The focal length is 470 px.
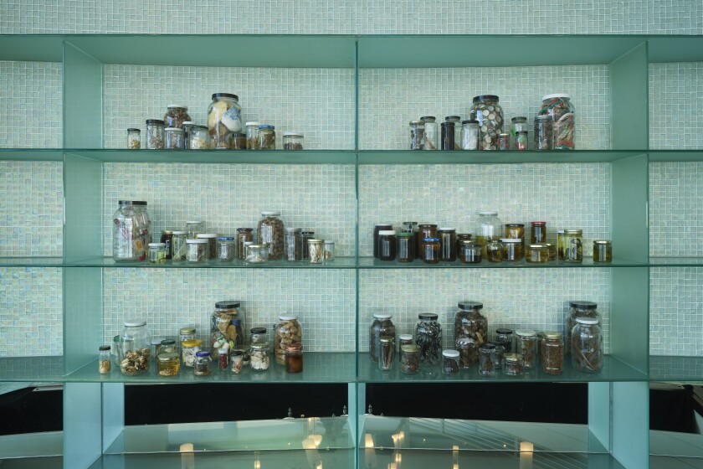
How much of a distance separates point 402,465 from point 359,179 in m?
1.19

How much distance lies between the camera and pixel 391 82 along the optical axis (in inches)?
80.0

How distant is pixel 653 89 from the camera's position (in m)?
2.03

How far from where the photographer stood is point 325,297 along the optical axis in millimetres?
2043

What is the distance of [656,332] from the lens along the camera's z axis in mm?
2041

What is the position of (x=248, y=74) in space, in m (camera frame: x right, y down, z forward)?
(-0.44, -0.69, 2.02)

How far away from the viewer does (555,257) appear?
6.32ft

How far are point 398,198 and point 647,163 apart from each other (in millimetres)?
943

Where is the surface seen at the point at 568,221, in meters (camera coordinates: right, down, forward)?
(0.94, -0.06, 2.03)

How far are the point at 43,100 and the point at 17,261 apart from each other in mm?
703

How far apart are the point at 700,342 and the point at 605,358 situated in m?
0.45

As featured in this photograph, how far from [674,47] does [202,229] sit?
2.03 meters

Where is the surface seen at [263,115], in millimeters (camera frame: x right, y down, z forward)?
(-381, -515, 2020)

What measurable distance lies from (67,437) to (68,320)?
17.6 inches

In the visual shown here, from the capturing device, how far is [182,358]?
1.89 metres

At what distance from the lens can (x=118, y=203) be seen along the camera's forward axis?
77.6 inches

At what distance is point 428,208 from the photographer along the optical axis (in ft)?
6.66

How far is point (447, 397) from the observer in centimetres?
202
